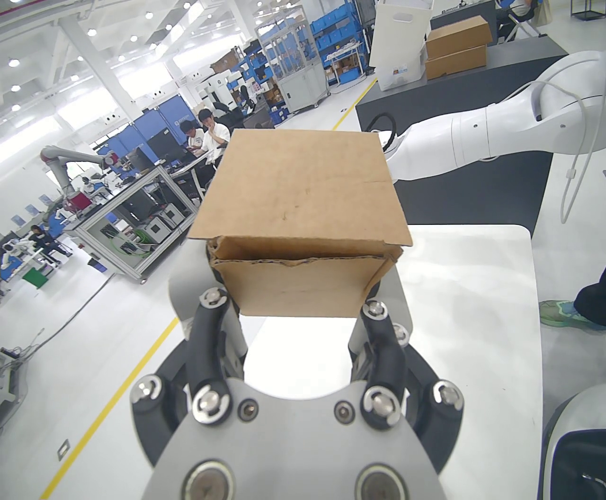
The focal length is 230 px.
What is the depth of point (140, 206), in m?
3.22
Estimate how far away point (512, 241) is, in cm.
50.4
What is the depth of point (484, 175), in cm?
98.8
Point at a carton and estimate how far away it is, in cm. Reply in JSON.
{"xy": [298, 200], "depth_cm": 9.6}
